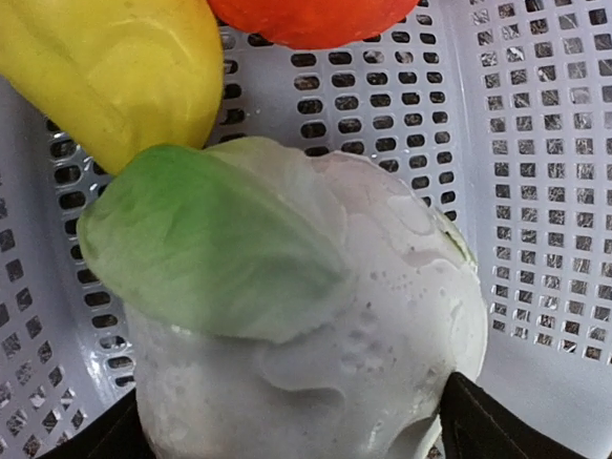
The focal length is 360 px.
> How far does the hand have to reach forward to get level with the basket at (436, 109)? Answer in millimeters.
97 millimeters.
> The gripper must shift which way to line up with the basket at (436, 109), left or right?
Right.
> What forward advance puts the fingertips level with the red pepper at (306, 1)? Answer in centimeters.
3.5 centimeters.
